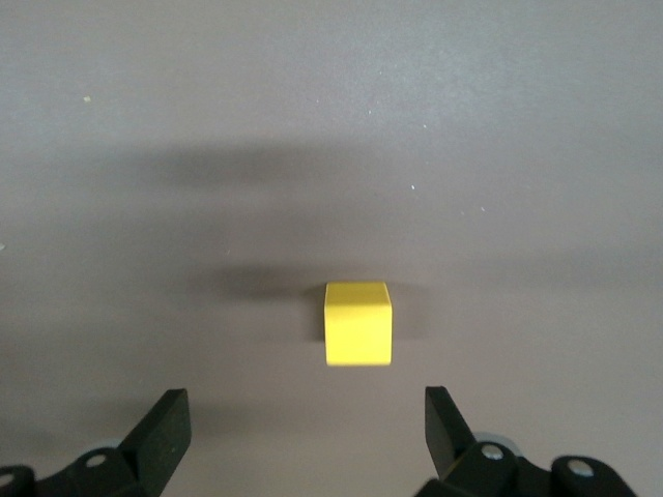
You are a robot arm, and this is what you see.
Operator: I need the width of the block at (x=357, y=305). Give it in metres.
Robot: I'd say 0.049 m.
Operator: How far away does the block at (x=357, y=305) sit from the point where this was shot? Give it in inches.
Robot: Approximately 11.8 in.
